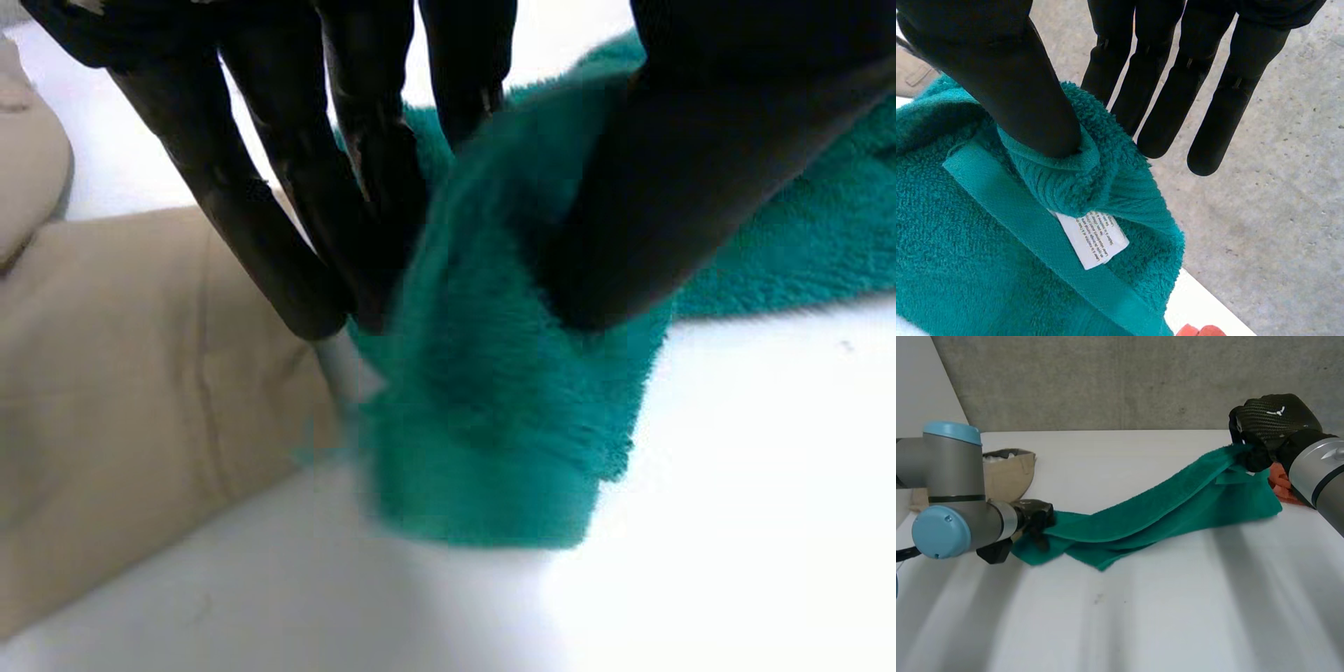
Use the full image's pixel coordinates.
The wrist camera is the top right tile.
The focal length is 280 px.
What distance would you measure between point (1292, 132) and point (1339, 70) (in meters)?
0.116

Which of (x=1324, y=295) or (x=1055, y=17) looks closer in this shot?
(x=1324, y=295)

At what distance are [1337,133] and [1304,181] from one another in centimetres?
9.7

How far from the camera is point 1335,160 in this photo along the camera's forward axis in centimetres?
47.5

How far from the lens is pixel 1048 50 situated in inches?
29.82

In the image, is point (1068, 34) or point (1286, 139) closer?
point (1286, 139)

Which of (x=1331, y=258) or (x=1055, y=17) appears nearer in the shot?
(x=1331, y=258)

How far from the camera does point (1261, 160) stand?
533 mm

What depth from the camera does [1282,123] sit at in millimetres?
497

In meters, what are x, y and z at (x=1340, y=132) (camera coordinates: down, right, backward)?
(-0.056, 0.377, -0.462)

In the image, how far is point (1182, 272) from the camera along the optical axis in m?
0.642

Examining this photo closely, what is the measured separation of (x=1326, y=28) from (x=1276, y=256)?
0.424 m

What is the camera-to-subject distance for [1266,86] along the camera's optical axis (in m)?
0.494

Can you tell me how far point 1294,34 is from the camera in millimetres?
456

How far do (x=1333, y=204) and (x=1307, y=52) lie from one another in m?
0.271

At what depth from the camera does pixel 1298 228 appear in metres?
0.530

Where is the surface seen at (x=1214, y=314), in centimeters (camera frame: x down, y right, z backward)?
(31.4, 20.5, -57.5)

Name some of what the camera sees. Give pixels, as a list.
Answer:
- towel (1079, 181)
